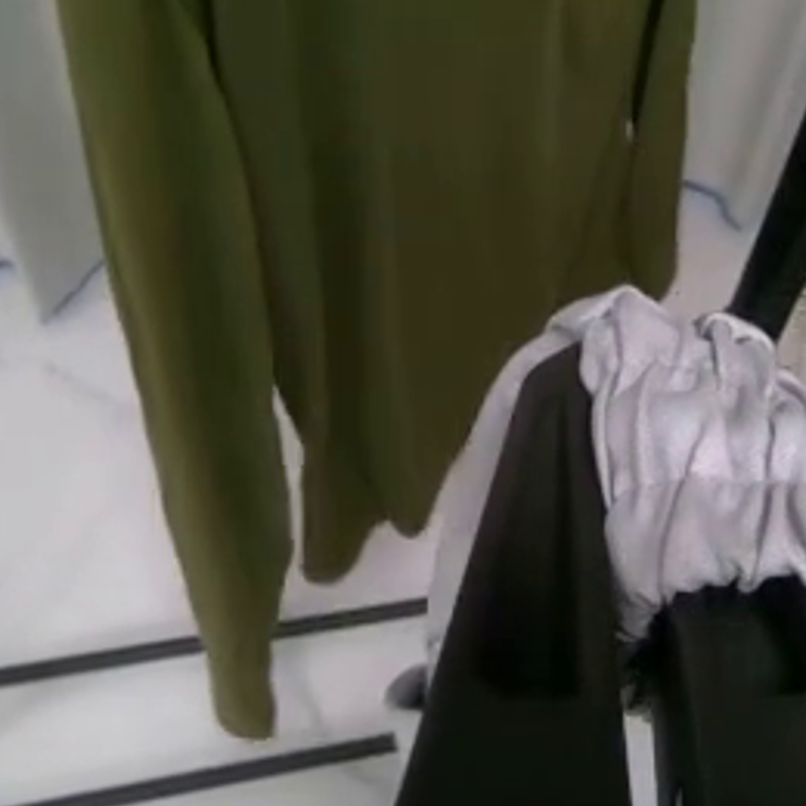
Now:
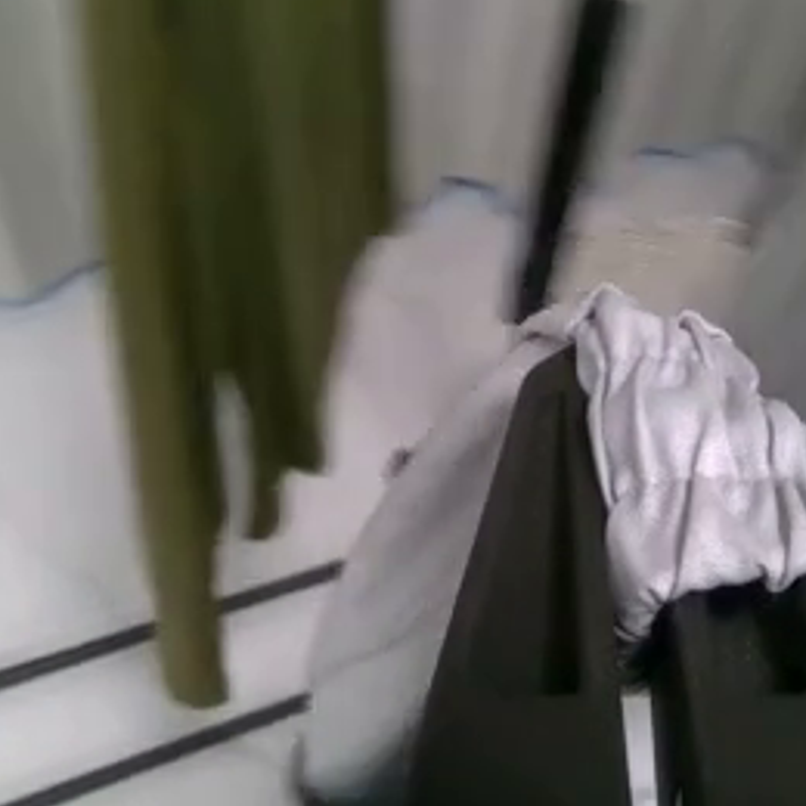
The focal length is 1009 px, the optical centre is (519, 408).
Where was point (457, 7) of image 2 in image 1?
[710, 0]
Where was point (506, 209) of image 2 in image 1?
[733, 221]
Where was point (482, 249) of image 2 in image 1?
[699, 263]
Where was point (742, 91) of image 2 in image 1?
out of view
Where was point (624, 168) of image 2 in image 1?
out of view
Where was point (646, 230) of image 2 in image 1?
out of view
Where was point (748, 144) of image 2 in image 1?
out of view
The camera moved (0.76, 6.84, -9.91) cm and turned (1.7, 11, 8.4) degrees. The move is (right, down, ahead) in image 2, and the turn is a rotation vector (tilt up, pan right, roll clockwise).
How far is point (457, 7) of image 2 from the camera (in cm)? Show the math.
Same point in image 1: (710, 0)
Lens distortion: small
Corrected for the turn = (710, 0) rotated by (-1.7, -11, -8.4) degrees = (456, 30)
Shift in y = 30 − 7 = 23 px
Pixels from centre = 30 − 408 = -378 px
Depth = (focal length × move down − pixels from centre × move ahead) / shift = (1009 × 6.84 − (-378) × (-9.91)) / 23 = (6901.56 − 3745.98) / 23 = 3155.58 / 23 = 137.2 cm
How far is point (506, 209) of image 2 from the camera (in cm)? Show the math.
Same point in image 1: (733, 221)
Lens distortion: small
Corrected for the turn = (733, 221) rotated by (-1.7, -11, -8.4) degrees = (510, 241)
Shift in y = 241 − 209 = 32 px
Pixels from centre = 241 − 408 = -167 px
Depth = (focal length × move down − pixels from centre × move ahead) / shift = (1009 × 6.84 − (-167) × (-9.91)) / 32 = (6901.56 − 1654.97) / 32 = 5246.59 / 32 = 164.0 cm
